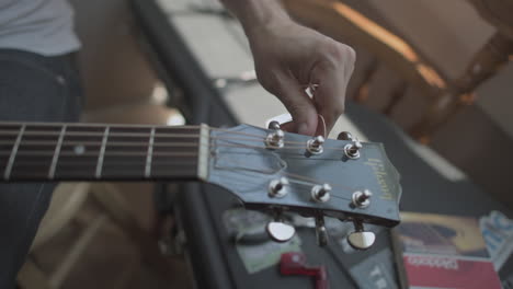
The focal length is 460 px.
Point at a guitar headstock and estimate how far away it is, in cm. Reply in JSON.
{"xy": [308, 178], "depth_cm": 36.4}
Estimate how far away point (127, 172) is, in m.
0.338
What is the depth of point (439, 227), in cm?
51.3
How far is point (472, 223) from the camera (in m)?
0.525
